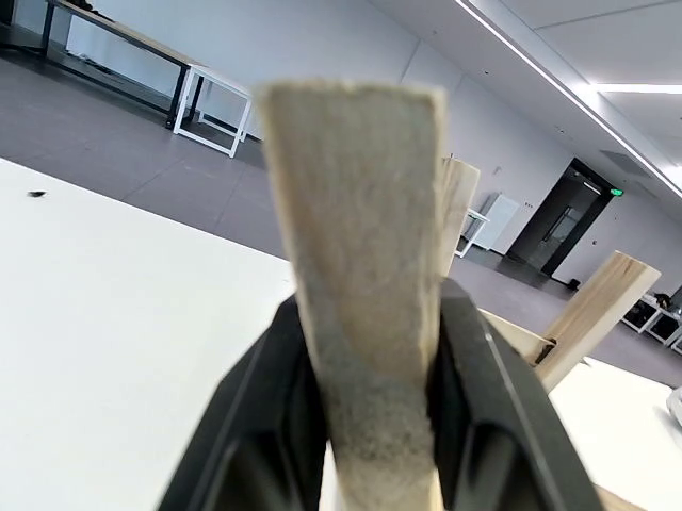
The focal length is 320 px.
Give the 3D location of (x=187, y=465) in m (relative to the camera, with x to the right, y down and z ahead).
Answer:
(-0.026, 0.030, 0.050)

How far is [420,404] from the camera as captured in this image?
62 millimetres

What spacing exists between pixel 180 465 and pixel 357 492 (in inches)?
1.69

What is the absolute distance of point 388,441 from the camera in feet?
0.219

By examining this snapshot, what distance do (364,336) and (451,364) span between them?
16 mm

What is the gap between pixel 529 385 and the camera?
54 millimetres

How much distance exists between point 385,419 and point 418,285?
0.029 metres

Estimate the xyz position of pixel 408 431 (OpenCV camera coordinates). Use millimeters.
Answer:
(11, 32, 65)

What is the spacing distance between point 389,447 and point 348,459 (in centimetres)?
1.0

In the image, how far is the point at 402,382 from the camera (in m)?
0.061

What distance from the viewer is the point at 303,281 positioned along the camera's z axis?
0.058 metres

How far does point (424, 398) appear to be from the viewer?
62mm

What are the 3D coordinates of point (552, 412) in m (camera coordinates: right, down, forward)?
(0.033, 0.023, 0.053)

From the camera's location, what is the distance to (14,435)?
0.187 meters

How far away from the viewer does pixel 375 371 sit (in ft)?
0.199

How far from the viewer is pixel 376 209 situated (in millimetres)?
56
